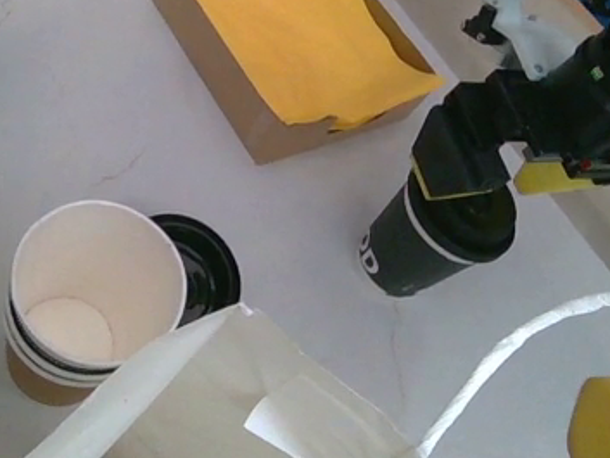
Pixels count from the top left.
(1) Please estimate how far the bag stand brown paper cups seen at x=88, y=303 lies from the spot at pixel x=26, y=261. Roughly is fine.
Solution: I get 9 cm.
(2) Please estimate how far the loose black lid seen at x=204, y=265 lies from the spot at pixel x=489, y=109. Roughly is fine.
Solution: I get 21 cm.
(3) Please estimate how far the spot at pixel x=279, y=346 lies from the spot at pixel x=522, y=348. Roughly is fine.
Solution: I get 46 cm.
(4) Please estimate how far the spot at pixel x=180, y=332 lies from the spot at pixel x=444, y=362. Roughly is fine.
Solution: I get 42 cm.
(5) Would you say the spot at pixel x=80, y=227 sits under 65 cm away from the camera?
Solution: yes
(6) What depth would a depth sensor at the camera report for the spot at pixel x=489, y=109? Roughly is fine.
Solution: 42 cm, roughly.
